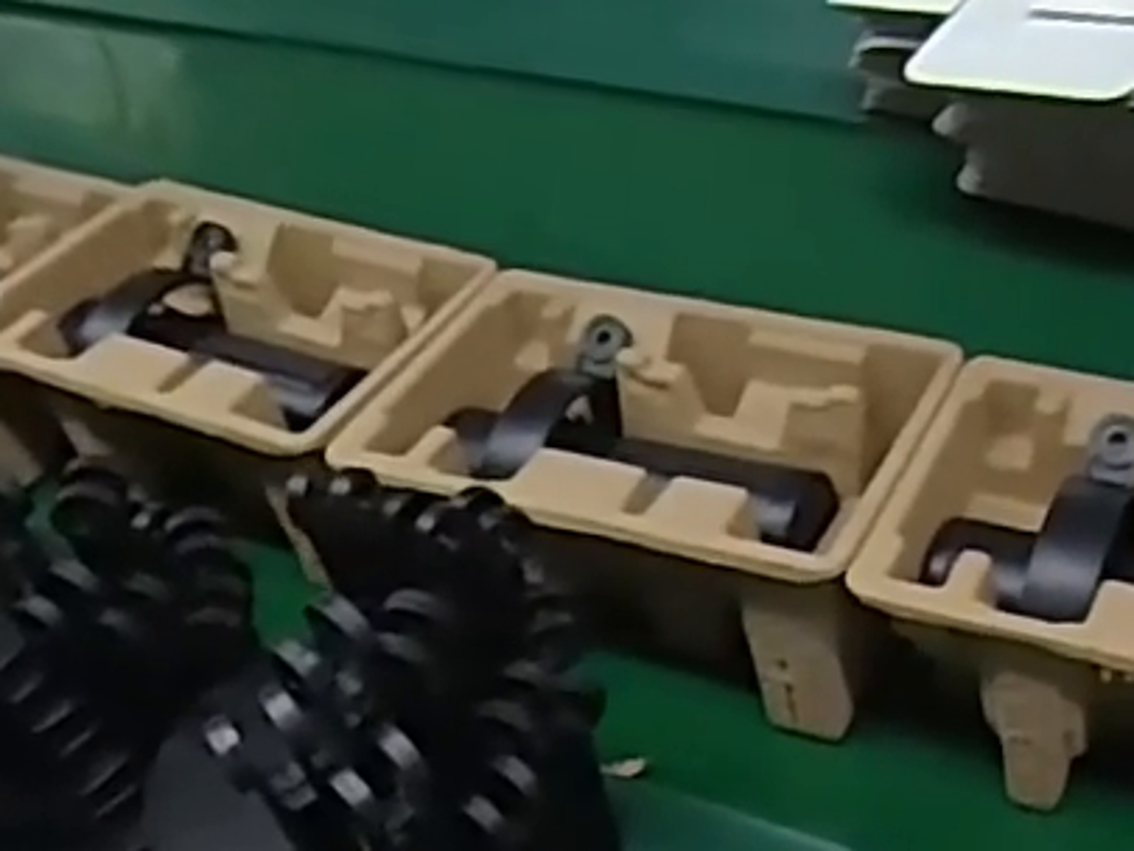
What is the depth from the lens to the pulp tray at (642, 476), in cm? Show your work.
Edge pixels: (326, 456), (871, 620)
Actual size parallel to the image plane ≈ 23.9 cm
Apparent size = √((871 - 326)² + (620 - 456)²) = 569 px
Focal length ≈ 1600 px
Depth = focal length × actual size / apparent size = 1600 × 23.9 / 569 = 67.2 cm
